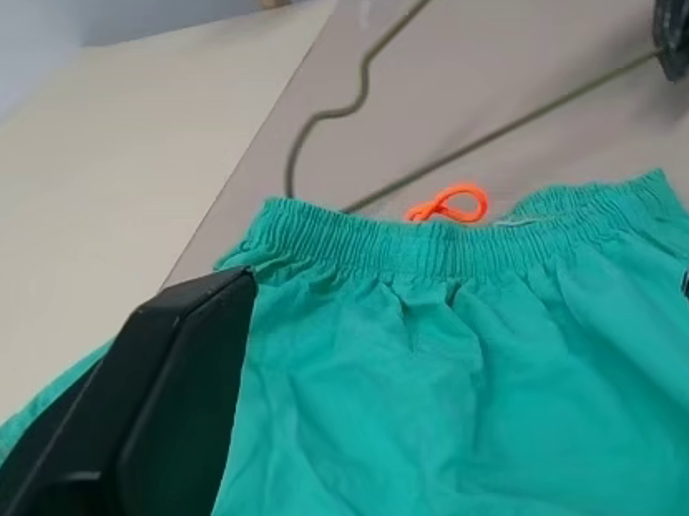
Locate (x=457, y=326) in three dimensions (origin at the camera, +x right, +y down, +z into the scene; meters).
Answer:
(0.049, 0.029, 0.278)

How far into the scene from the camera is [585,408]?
0.242m

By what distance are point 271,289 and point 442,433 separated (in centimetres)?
11.6

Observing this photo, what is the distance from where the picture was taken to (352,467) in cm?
25.5

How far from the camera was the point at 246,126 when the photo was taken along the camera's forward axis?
0.545m

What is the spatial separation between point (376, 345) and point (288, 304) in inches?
2.15

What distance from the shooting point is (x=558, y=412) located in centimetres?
24.6

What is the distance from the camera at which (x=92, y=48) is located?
86.9 centimetres

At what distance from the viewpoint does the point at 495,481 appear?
0.766ft

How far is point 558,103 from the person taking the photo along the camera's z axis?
41.7 centimetres

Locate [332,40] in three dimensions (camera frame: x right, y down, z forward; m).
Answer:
(-0.012, -0.215, 0.642)

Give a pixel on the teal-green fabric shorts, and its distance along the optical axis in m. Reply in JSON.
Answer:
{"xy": [492, 405], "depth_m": 0.259}

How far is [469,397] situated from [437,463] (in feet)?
0.099

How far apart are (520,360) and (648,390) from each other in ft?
0.173

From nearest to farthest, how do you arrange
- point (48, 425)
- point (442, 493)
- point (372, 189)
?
point (48, 425), point (442, 493), point (372, 189)

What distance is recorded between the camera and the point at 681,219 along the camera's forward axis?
11.38 inches

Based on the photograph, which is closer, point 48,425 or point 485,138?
point 48,425

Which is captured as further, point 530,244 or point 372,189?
point 372,189
